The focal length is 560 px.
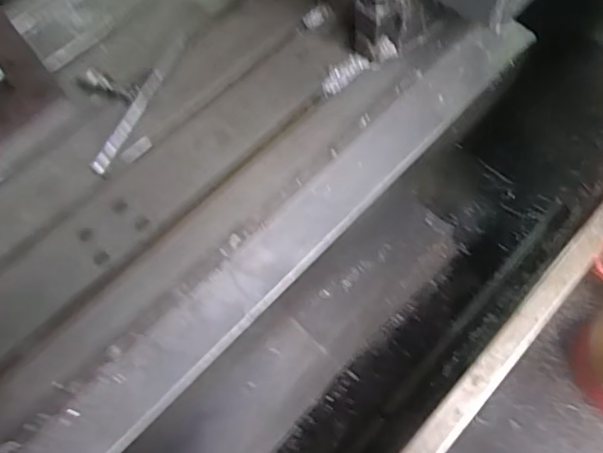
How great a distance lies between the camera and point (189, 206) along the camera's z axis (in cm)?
69.5

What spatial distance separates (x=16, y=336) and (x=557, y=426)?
1.129 m

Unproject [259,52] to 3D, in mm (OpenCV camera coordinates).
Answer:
(-62, -259, 802)

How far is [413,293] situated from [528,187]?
1.314 feet

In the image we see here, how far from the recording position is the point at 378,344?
943mm

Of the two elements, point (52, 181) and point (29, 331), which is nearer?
point (29, 331)

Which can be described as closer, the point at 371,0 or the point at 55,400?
the point at 55,400

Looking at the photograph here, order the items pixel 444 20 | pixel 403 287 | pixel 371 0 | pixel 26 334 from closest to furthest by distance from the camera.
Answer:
pixel 26 334 → pixel 371 0 → pixel 444 20 → pixel 403 287

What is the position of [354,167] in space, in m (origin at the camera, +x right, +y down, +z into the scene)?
(0.076, -0.086, 0.796)

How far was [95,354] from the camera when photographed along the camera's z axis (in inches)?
25.81

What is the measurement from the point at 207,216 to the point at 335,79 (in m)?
0.265

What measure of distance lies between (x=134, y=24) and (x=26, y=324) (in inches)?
17.58

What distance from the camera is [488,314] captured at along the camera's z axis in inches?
40.31

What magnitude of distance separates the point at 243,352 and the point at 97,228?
0.873 feet

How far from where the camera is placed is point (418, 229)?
1.027 metres

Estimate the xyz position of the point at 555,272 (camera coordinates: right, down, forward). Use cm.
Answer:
(38.4, 6.7, 85.9)

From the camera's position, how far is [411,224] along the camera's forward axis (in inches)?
39.89

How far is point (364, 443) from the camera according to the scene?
93.0 cm

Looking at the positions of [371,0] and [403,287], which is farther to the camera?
[403,287]

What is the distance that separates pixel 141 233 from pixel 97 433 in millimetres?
245

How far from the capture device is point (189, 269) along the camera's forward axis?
2.273 feet

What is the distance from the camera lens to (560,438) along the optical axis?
125.6cm

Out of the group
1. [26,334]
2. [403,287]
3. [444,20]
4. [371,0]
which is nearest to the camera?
[26,334]
